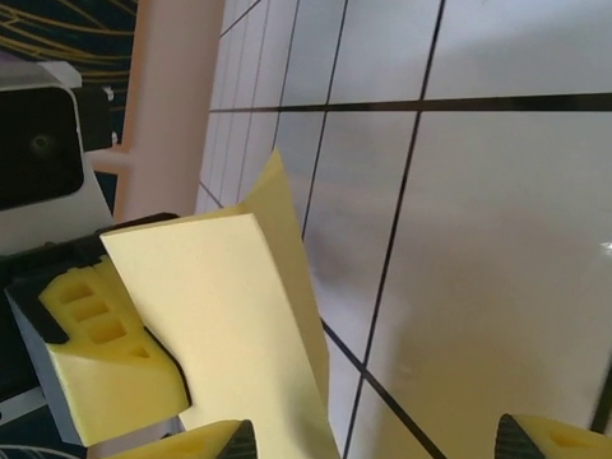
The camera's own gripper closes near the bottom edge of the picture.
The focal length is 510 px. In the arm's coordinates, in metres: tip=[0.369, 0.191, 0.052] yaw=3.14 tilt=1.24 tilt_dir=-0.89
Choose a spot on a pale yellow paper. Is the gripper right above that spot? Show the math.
Pale yellow paper: at (200, 276)
Spot straight below the gripper: (543, 442)
Gap right in the picture ≈ -0.017 m
Gap up in the picture ≈ 0.034 m
Picture right, in the arm's axes = (cos(yaw), sin(yaw)) = (cos(3.14), sin(3.14)) = (-1.000, 0.002)
Picture up, in the arm's axes = (-sin(yaw), cos(yaw)) = (-0.002, -1.000)
Move = gap right × picture right + gap up × picture up = -0.017 × (-1.000, 0.002) + 0.034 × (-0.002, -1.000) = (0.017, -0.034) m
Target = tip + move = (0.369, 0.191) + (0.017, -0.034) = (0.386, 0.157) m
Distance to move = √(0.017² + (-0.034)²) = 0.038 m
Lined up (within 0.02 m)? 0.038 ≥ 0.02, so no
